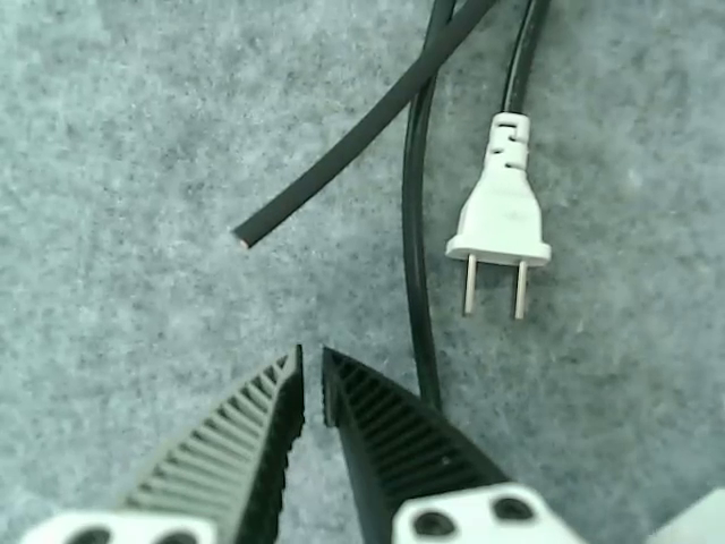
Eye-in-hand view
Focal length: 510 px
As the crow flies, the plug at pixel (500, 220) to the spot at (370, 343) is 5 centimeters.
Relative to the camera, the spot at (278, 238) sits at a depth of 15 centimeters.
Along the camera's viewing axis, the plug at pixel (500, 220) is 14 centimeters out.
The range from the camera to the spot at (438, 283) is 15 centimeters.
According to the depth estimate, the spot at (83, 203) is 15 centimeters from the camera.
